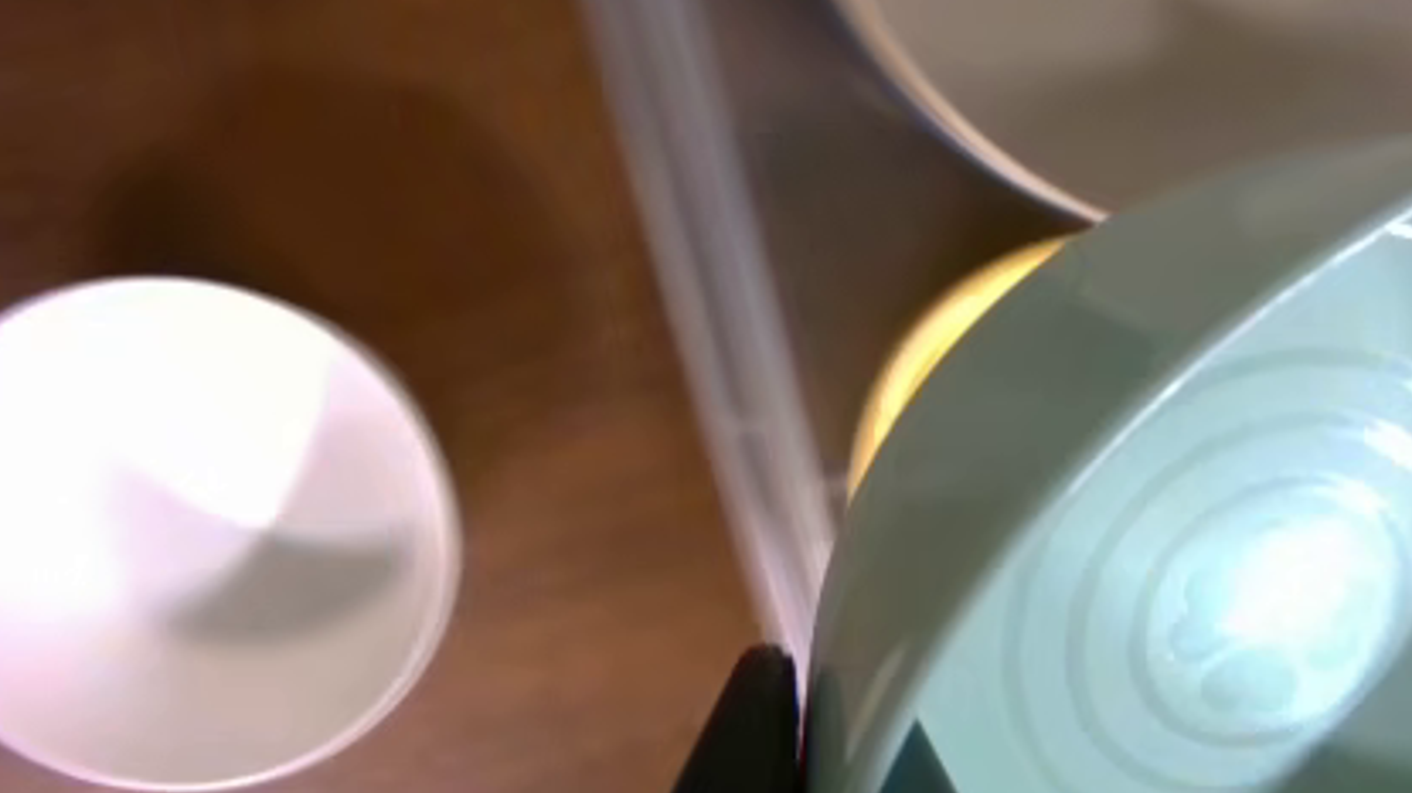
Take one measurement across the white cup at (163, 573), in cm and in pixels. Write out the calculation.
Real span ≈ 11.9 cm
Edges: (163, 280), (163, 787)
Span in pixels = 787 - 280 = 507 px
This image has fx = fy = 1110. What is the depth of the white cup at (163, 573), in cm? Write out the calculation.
Depth = focal length * real span / span in pixels = 1110 * 11.9 / 507 = 26.1 cm
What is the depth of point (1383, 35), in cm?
26.2
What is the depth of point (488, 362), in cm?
29.4
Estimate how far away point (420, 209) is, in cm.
28.5
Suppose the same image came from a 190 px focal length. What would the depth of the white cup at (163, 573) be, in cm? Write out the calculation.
Depth = focal length * real span / span in pixels = 190 * 11.9 / 507 = 4.5 cm
